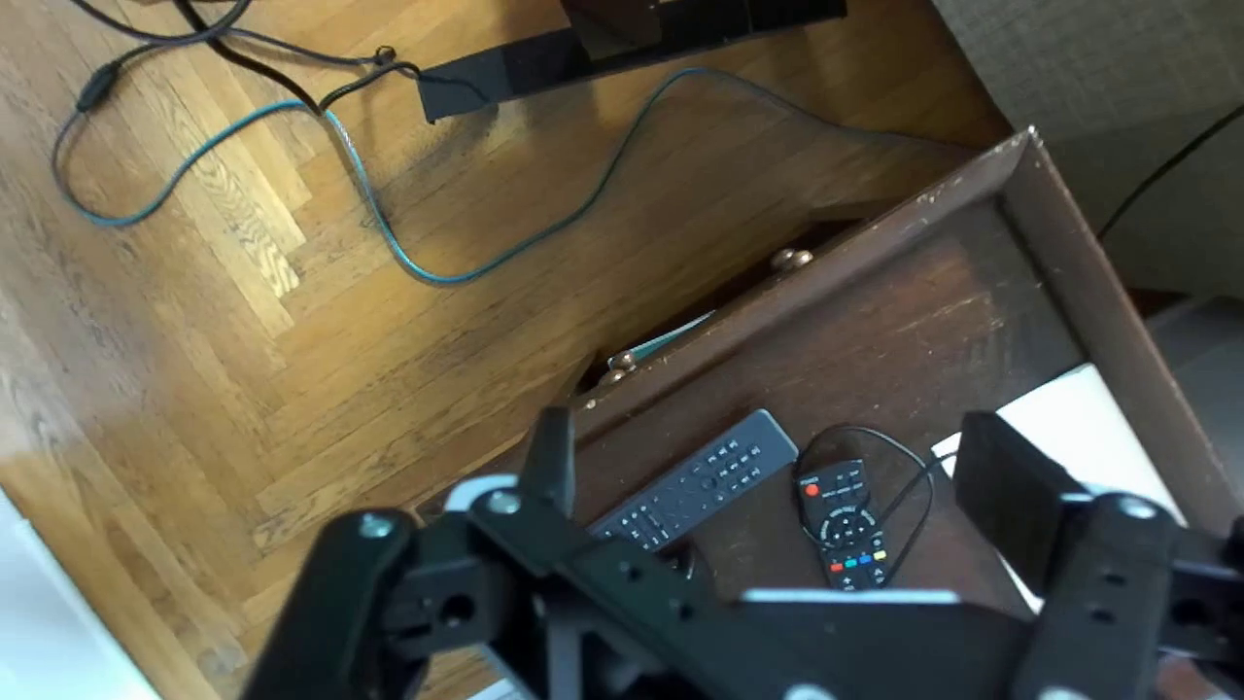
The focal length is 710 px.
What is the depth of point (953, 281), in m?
0.514
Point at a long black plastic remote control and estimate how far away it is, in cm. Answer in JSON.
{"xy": [744, 455], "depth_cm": 51.5}
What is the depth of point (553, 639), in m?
0.096
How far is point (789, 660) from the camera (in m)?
0.074
